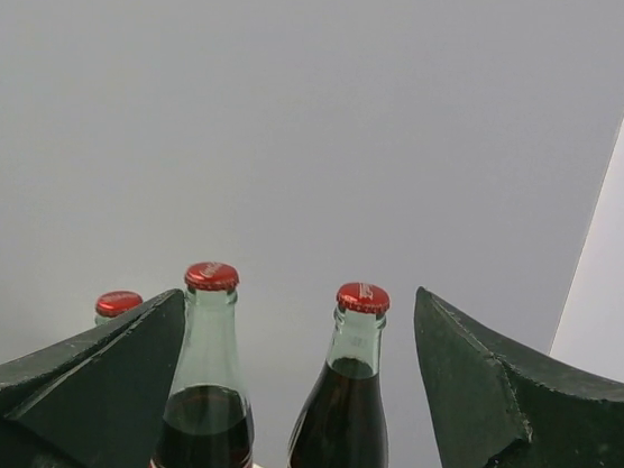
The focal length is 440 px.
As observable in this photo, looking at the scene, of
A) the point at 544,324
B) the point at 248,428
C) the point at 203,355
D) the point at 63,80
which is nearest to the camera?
the point at 203,355

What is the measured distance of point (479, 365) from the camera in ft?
0.28

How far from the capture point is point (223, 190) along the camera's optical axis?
0.53 metres

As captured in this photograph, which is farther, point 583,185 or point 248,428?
point 583,185

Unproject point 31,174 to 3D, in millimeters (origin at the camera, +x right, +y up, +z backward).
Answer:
(-362, 77, -568)

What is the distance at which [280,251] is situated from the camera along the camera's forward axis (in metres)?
0.54

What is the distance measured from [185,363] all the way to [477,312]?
1.236ft

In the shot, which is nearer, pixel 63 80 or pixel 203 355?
pixel 203 355

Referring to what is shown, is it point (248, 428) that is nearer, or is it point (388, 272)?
point (248, 428)

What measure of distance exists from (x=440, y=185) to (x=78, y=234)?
46.2 cm

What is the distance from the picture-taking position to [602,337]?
486mm

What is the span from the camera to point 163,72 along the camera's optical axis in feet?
1.67

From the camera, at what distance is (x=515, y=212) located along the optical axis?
0.47 metres

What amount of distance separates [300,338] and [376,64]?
1.091 feet

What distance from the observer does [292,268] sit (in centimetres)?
53.7

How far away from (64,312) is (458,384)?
0.64 metres

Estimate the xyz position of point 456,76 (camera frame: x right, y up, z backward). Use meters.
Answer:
(0.147, 0.160, -0.453)

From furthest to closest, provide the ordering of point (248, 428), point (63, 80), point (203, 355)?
point (63, 80) → point (248, 428) → point (203, 355)

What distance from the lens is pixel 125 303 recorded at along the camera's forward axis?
269 mm

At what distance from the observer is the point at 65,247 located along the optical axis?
0.59m

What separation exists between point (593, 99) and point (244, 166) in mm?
371

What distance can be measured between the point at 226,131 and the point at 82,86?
0.608 feet

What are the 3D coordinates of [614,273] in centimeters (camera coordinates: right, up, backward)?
(32.7, -4.3, -47.2)
